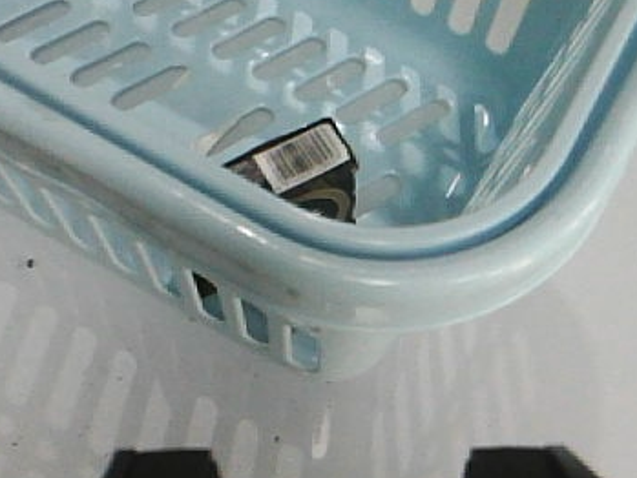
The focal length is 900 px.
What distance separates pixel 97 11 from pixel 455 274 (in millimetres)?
301

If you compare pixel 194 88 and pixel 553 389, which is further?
pixel 194 88

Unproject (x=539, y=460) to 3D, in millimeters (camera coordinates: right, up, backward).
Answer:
(27, -27, -108)

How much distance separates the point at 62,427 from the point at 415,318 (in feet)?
0.682

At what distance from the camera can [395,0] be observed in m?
0.413

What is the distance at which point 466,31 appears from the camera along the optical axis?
0.404 m

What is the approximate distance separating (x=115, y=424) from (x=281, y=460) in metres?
0.067

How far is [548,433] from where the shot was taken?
0.361 meters

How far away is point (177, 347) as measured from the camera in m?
0.365

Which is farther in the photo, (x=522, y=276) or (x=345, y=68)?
(x=345, y=68)

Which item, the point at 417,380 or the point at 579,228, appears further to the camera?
the point at 417,380

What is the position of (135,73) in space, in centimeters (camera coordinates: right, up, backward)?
(-8.3, 7.5, -41.5)

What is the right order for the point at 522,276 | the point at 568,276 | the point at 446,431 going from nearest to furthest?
the point at 522,276 → the point at 446,431 → the point at 568,276

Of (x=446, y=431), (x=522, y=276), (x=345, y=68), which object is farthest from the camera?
(x=345, y=68)

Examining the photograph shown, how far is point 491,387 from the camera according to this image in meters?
0.367

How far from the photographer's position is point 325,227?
0.185m

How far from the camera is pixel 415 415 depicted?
36.1 centimetres

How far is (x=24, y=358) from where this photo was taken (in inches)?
14.15

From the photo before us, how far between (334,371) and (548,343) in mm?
97

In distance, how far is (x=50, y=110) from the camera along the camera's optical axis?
0.197 metres

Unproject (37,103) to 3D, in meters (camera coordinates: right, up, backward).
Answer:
(-0.061, 0.029, -0.198)

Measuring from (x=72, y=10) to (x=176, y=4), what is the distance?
1.90 inches
